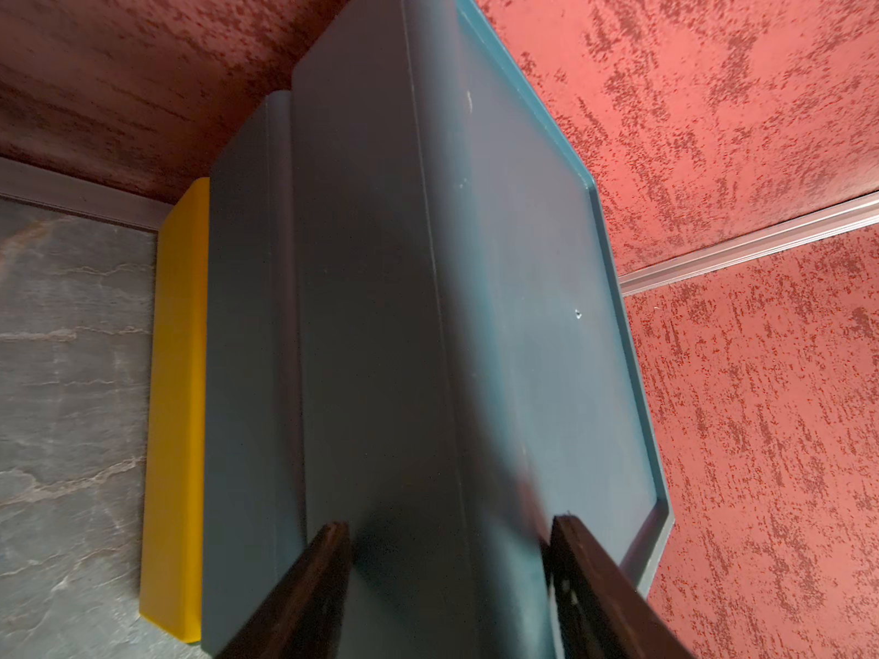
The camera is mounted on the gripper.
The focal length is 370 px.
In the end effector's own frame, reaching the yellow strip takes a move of 0.123 meters to the left, 0.074 meters down and 0.038 meters forward.
